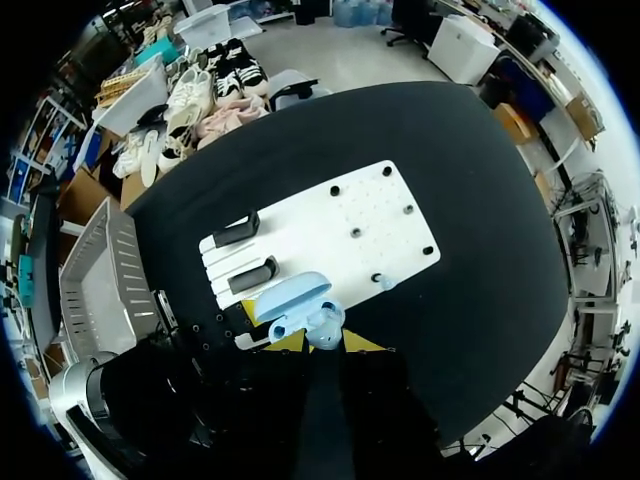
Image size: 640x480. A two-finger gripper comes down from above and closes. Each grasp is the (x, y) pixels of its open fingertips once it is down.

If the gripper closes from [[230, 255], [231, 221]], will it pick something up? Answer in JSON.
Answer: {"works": true}

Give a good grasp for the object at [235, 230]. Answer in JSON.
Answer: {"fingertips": [[237, 218], [246, 248]]}

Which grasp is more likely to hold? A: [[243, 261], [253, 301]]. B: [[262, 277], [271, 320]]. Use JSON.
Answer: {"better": "A", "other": "finger_hits_object"}

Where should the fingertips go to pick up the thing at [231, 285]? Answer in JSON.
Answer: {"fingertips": [[248, 258], [259, 300]]}

